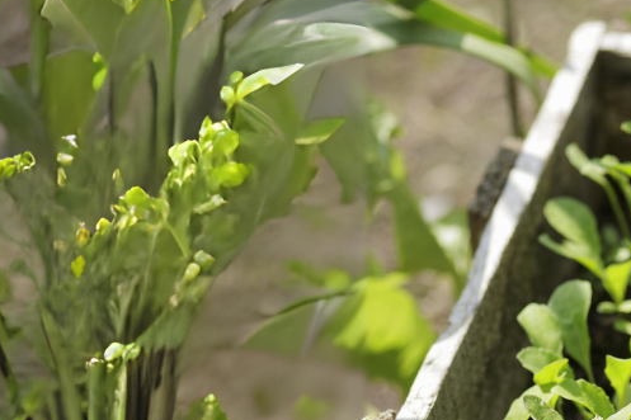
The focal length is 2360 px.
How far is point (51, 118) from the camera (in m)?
1.391
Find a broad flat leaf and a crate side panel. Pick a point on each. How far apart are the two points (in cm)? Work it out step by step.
Broad flat leaf: at (351, 34), depth ≈ 146.3 cm
Crate side panel: at (464, 388), depth ≈ 141.9 cm
Difference across the image ≈ 23.3 cm
Depth difference = 146.3 - 141.9 = 4.4 cm
Distance = √(difference across the image² + depth difference²) = √(23.3² + 4.4²) = 23.7 cm
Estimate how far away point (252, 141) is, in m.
1.397
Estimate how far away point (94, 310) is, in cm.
135.7
